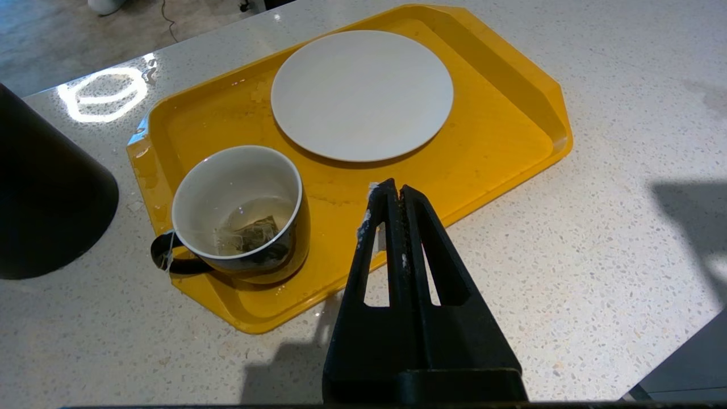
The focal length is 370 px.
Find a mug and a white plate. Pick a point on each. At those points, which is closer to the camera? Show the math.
Mug: pixel (241, 213), depth ≈ 31.5 cm
White plate: pixel (362, 94), depth ≈ 42.6 cm
Comparison: 31.5 < 42.6
Closer to the camera: mug
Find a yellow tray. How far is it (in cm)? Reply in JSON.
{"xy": [500, 141], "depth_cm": 40.1}
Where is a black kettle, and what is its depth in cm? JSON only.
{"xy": [47, 193], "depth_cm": 30.0}
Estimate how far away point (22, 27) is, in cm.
188.4
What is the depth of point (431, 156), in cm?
39.2
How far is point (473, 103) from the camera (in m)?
0.43
